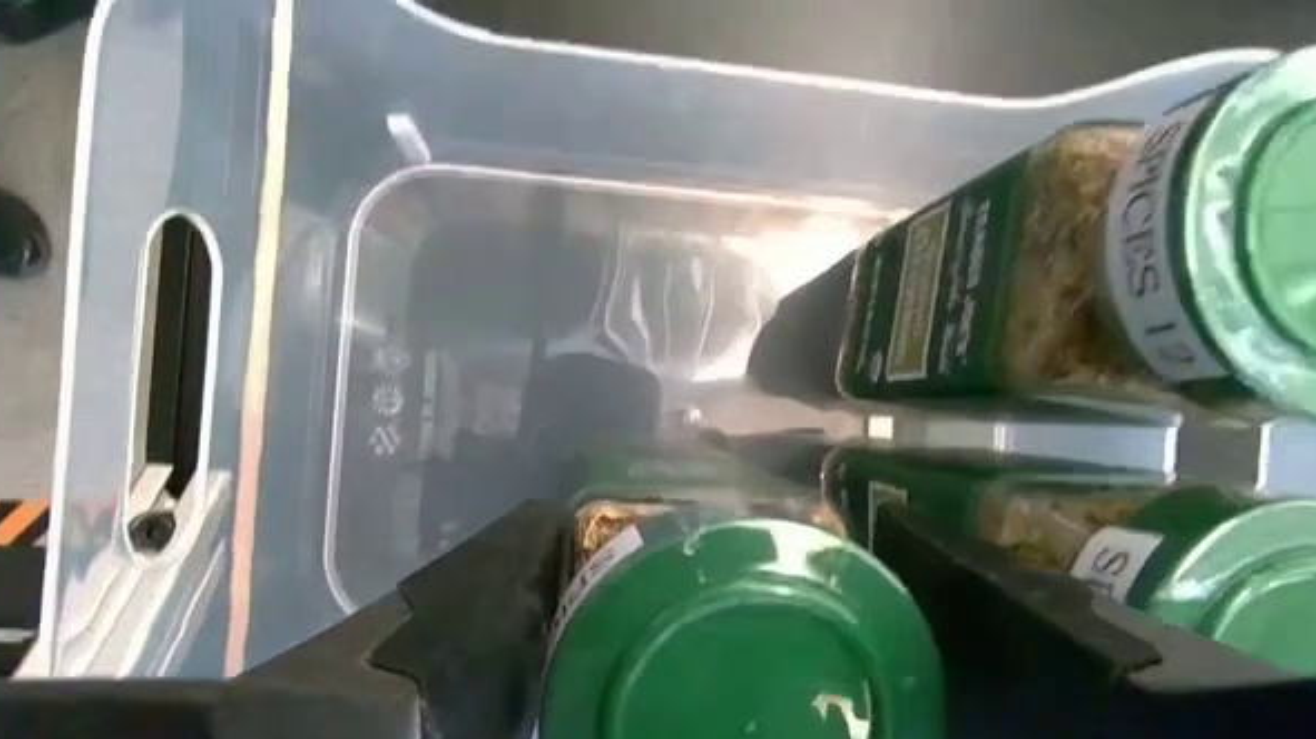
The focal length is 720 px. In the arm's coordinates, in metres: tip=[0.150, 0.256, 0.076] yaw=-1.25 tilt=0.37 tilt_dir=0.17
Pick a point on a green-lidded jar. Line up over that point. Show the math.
Green-lidded jar: pixel (729, 682)
Spot straight below the gripper: (722, 528)
Offset right in the image ≈ -0.005 m
Offset up in the image ≈ -0.011 m
Image right, in the arm's axes = (cos(yaw), sin(yaw)) = (cos(-1.25), sin(-1.25)) = (0.315, -0.949)
Image up, in the arm's axes = (-sin(yaw), cos(yaw)) = (0.949, 0.315)
Move = offset right · image right + offset up · image up = -0.005 · (0.315, -0.949) + (-0.011) · (0.949, 0.315) = (-0.012, 0.001) m
Goal = tip + move = (0.150, 0.256) + (-0.012, 0.001) = (0.138, 0.257) m
Length of the move = √((-0.012)² + 0.001²) = 0.012 m
Lined up to begin with (within 0.02 m)? 0.012 < 0.02, so yes
